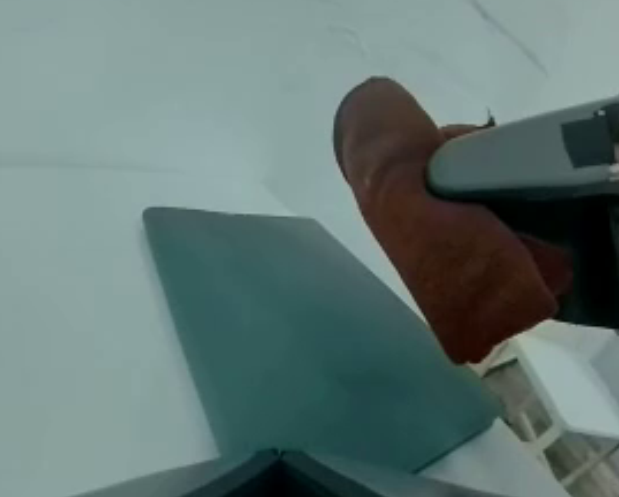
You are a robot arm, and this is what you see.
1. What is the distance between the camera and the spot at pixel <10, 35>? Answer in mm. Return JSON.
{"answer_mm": 209}
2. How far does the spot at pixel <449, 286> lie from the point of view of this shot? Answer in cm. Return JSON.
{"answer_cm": 14.3}
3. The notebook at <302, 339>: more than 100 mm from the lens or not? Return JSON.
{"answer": true}
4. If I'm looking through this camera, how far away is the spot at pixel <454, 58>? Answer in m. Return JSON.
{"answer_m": 0.452}
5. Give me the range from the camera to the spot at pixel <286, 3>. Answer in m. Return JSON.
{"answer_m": 0.317}
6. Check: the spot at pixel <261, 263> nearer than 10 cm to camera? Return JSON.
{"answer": false}
